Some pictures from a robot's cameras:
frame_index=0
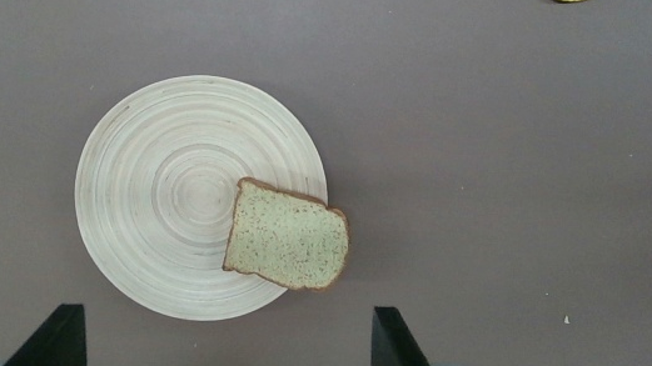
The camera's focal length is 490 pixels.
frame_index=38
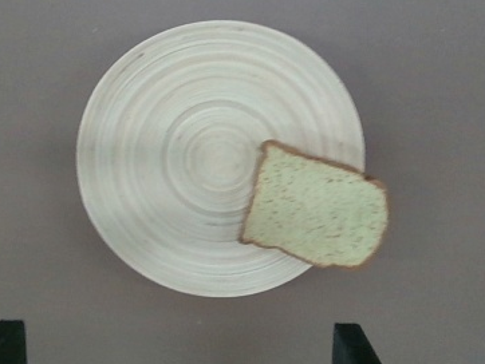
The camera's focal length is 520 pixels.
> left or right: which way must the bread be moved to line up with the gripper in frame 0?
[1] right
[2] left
[2]
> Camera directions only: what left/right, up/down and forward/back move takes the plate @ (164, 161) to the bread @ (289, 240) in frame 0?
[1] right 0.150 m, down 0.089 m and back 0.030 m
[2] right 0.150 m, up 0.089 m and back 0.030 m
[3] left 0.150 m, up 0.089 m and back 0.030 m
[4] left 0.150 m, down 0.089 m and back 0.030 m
[1]
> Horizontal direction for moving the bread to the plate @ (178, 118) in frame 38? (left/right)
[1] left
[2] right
[1]
